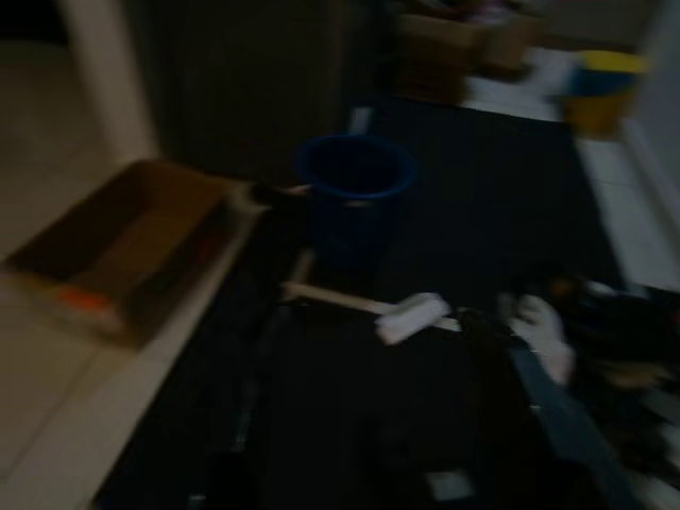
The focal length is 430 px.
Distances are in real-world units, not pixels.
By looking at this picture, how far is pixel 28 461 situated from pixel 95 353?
202mm

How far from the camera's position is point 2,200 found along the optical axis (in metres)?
1.152

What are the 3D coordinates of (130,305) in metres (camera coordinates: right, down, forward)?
(-0.383, 0.092, 0.770)

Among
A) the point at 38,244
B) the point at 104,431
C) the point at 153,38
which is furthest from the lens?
the point at 153,38

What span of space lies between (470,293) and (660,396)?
40.4 cm

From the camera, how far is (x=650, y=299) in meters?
1.047

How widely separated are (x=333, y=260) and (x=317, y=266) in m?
0.046

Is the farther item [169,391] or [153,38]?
[153,38]

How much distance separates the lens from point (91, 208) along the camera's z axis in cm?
93.9

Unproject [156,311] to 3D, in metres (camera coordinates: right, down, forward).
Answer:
(-0.370, 0.113, 0.849)

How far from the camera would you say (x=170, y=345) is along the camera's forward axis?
0.859 meters

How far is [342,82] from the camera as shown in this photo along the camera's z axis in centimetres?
101.1

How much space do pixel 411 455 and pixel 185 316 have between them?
0.525 metres

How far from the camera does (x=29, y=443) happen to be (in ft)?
2.346

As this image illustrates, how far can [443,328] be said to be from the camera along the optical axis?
92.8 cm

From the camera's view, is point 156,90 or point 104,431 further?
point 156,90

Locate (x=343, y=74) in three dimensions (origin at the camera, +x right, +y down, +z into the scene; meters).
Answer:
(-0.003, -0.415, 1.005)

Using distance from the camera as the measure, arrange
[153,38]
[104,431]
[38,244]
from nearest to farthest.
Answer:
1. [104,431]
2. [38,244]
3. [153,38]

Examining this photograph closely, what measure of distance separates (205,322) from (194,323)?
0.074ft

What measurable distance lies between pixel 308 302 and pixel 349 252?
0.143 m

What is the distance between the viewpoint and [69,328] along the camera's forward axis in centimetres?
85.9

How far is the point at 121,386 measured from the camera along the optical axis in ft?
2.604

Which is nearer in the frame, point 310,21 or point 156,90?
point 310,21
